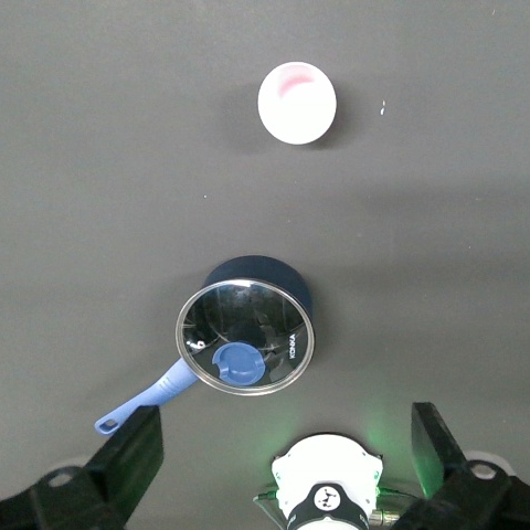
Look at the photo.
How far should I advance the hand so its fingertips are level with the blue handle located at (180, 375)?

The blue handle located at (180, 375) is 37.8 cm ahead.

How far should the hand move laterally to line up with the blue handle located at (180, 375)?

From here, 16.4 cm left.

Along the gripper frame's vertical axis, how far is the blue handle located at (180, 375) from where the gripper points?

In the end effector's frame, the vertical correction needed to align with the blue handle located at (180, 375) is 10.9 cm down.

